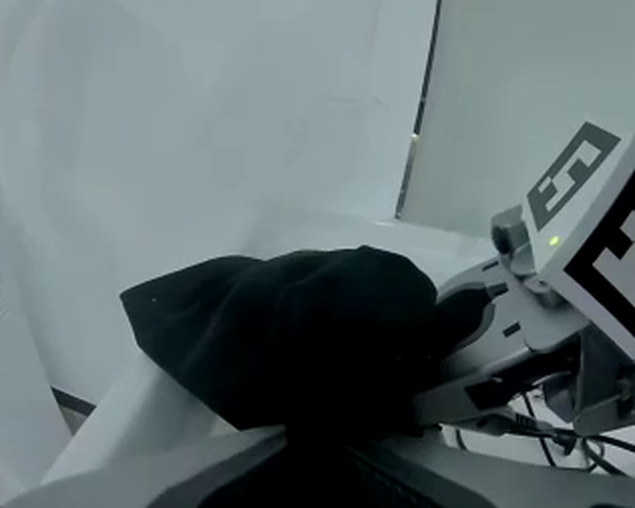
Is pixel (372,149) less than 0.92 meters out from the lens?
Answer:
Yes
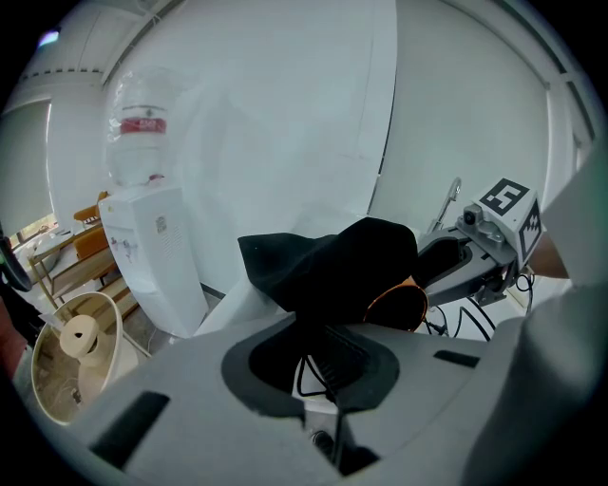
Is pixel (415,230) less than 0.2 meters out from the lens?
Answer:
No
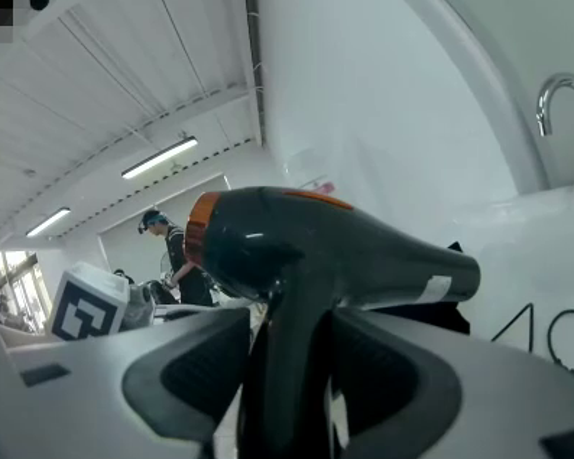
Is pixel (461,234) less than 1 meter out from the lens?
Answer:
Yes
